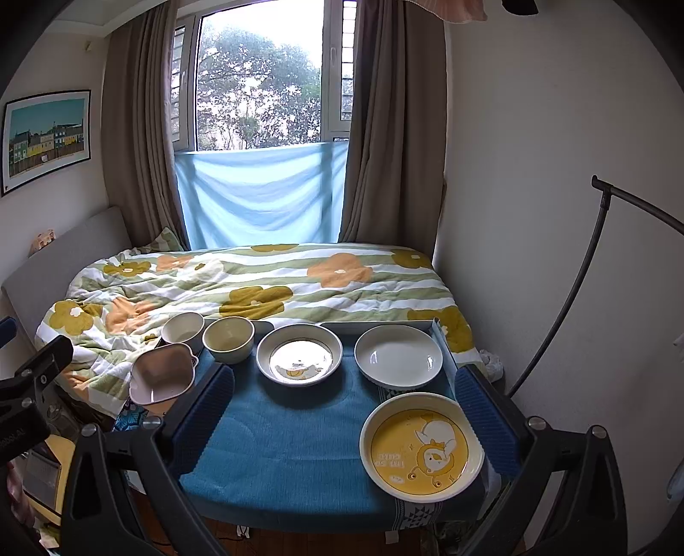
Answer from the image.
(1) is the camera less than 30 centimeters away from the cream bowl at pixel (229, 338)
Solution: no
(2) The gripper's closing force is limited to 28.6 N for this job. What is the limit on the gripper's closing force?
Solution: The gripper's closing force is limited to 28.6 N.
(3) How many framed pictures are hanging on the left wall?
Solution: One
(4) Which of the white bowl at pixel (184, 326) and the pink square bowl at pixel (161, 373) is at the front, depth-wise? Reply in plain English.
Solution: The pink square bowl, I think.
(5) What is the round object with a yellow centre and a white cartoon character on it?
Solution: A plate
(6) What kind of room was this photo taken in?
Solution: A bedroom
